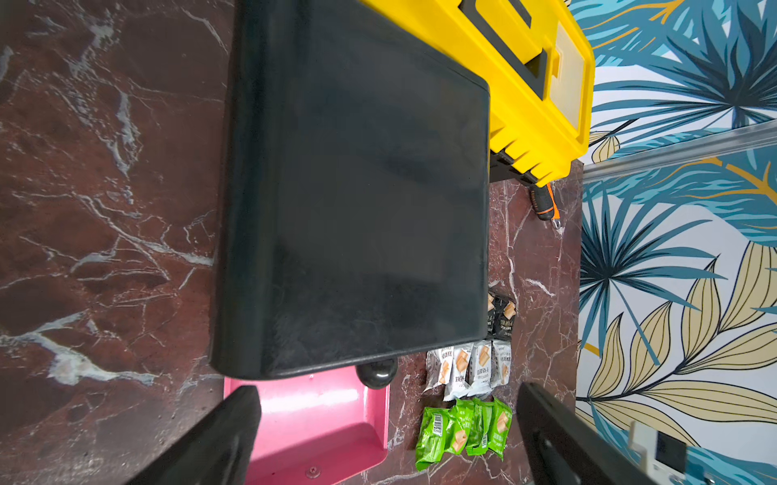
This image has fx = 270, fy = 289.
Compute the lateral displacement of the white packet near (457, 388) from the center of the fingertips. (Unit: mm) 108 to the right
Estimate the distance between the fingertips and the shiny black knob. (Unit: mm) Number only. 94
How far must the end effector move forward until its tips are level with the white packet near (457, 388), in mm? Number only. 216
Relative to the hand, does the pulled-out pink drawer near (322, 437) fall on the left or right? left
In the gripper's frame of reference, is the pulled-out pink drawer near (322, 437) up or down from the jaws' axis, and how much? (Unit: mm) 245 down
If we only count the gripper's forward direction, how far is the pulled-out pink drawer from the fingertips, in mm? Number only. 124
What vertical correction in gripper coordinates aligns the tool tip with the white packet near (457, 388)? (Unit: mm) 290 down
